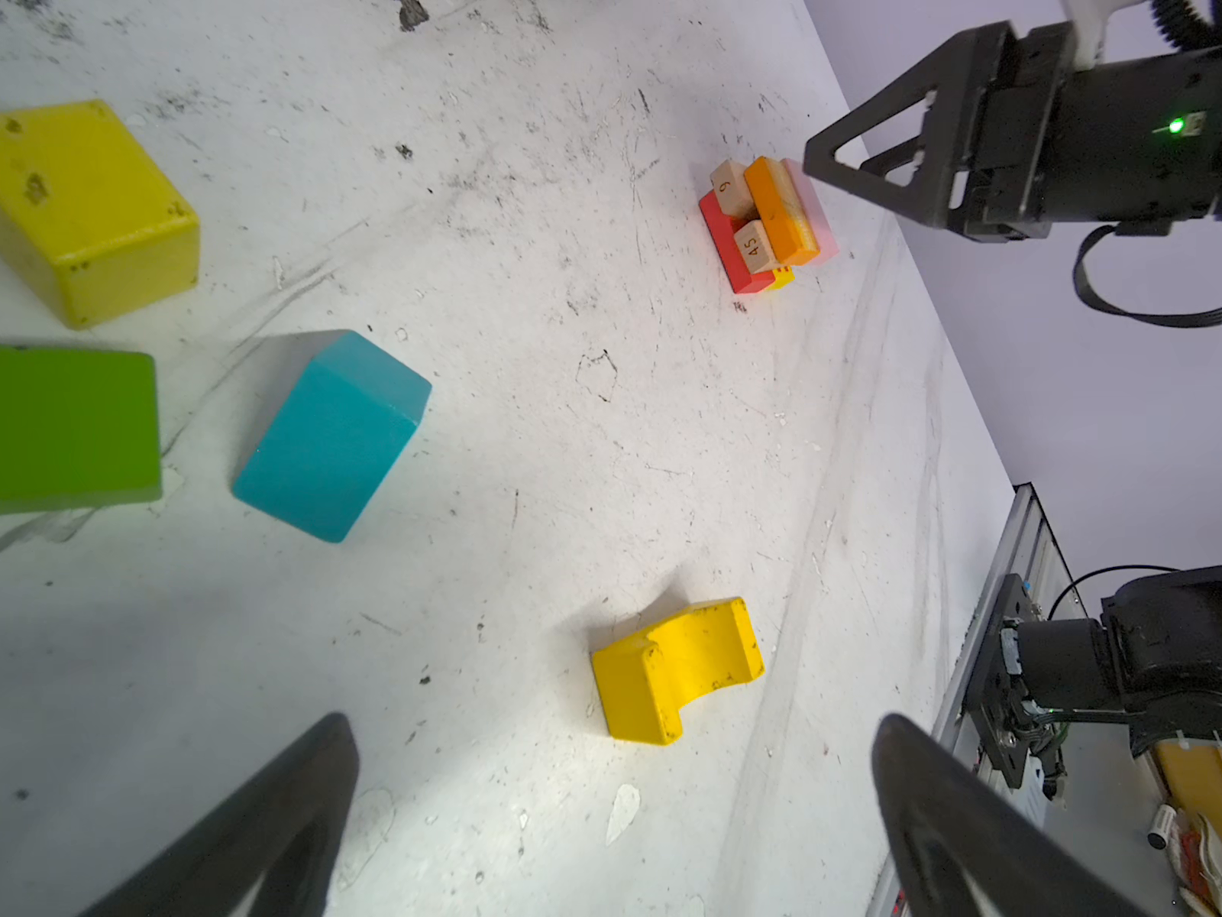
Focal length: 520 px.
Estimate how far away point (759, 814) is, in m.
0.217
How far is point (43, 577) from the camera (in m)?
0.109
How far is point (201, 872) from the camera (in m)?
0.062
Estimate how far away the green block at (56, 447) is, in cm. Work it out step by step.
True size ≈ 3.2 cm
Opposite edges: (56, 348), (56, 510)
Size in the image = 510 - 348 = 162 px
Distance from the camera = focal length · true size / size in the image = 520 · 3.2 / 162 = 10.3 cm
